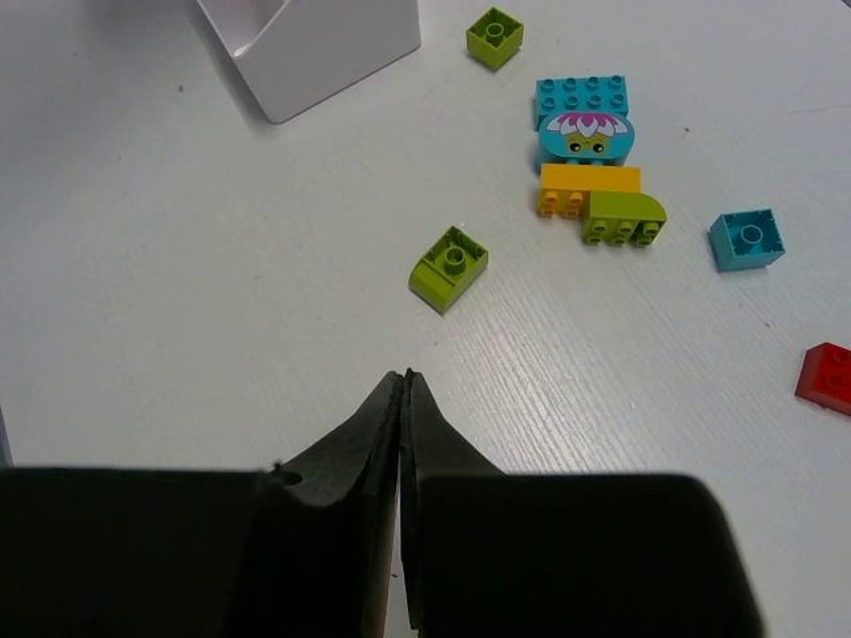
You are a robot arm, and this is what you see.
**Question:** how far forward along the tool axis is the yellow-orange brick relative to the finger tips
Reply in plain English.
**Answer:** The approach-axis offset between the TCP and the yellow-orange brick is 8.1 in.

**Question:** How far does the yellow-orange brick sit to either side of the jaws? Reply in plain English.
**Answer:** The TCP must translate sideways to align with the yellow-orange brick, by 3.9 in to the right.

